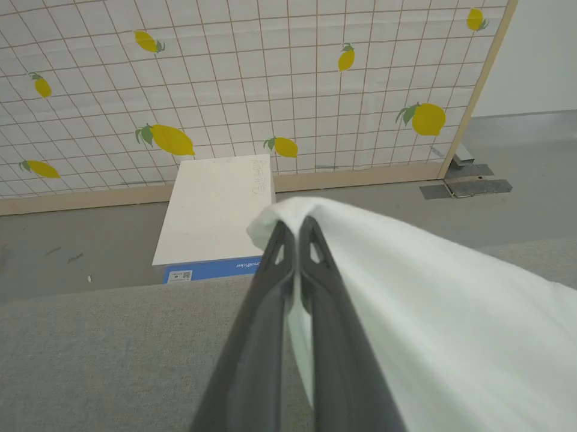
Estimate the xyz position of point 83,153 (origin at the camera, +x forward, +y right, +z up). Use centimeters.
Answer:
(67.3, -48.0, 14.7)

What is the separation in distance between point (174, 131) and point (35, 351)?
516 mm

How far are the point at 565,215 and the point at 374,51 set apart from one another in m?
0.645

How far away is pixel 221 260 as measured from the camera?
0.527m

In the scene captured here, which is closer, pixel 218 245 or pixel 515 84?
pixel 218 245

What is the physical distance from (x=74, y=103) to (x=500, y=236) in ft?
3.244

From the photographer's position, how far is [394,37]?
530 millimetres

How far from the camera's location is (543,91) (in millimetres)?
852

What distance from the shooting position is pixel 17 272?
71.3 cm

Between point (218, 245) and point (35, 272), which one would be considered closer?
point (218, 245)

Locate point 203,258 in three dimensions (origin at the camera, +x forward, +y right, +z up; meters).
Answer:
(0.528, -0.151, -0.076)

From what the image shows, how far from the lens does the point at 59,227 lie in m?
0.793

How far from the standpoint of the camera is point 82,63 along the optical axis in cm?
52.2

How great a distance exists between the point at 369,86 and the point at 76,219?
0.836 metres

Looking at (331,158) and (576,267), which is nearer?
(576,267)

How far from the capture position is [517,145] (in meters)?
0.897

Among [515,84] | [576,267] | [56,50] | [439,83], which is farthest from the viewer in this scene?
[515,84]

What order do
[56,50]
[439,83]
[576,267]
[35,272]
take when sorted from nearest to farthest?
[576,267] < [56,50] < [439,83] < [35,272]

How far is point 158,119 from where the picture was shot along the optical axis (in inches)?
24.57

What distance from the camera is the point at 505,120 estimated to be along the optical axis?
0.915m

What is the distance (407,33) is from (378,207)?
397 millimetres

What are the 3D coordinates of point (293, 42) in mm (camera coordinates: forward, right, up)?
(526, 9, 317)

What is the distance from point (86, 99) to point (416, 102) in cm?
69.1
